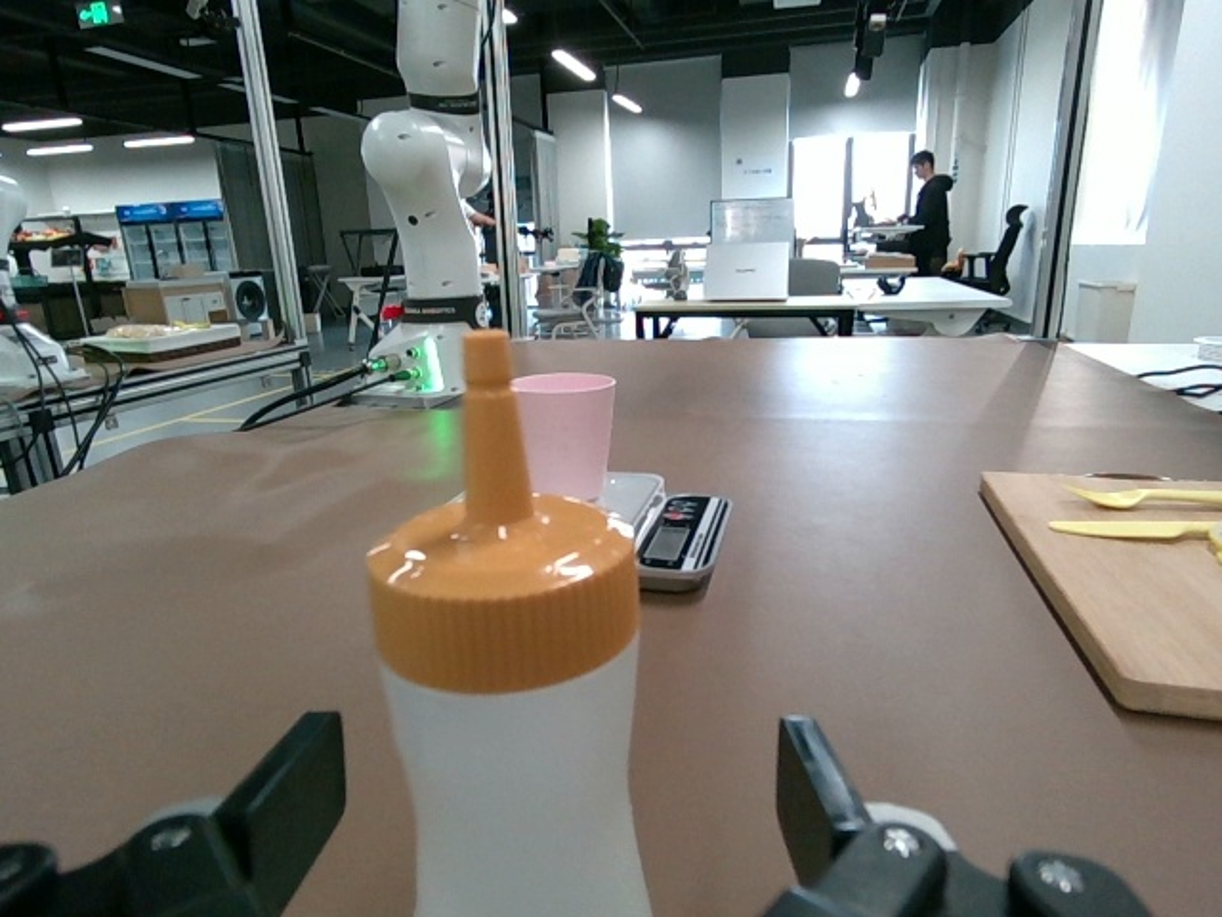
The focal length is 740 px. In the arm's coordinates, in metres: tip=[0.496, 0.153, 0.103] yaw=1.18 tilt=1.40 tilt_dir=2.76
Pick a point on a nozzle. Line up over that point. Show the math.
Nozzle: pixel (497, 430)
Where the gripper would land: (567, 730)
Gap right in the image: about -0.009 m
Gap up in the image: about -0.001 m
Image right, in the arm's axes = (cos(yaw), sin(yaw)) = (cos(1.18), sin(1.18)) = (0.381, 0.925)
Image up, in the arm's axes = (-sin(yaw), cos(yaw)) = (-0.925, 0.381)
Move = gap right * image right + gap up * image up = -0.009 * (0.381, 0.925) + (-0.001) * (-0.925, 0.381) = (-0.003, -0.009) m
Goal = tip + move = (0.496, 0.153) + (-0.003, -0.009) = (0.493, 0.144) m
Length of the move = sqrt((-0.003)^2 + (-0.009)^2) = 0.009 m
Lined up already (within 0.02 m)? 0.009 < 0.02, so yes
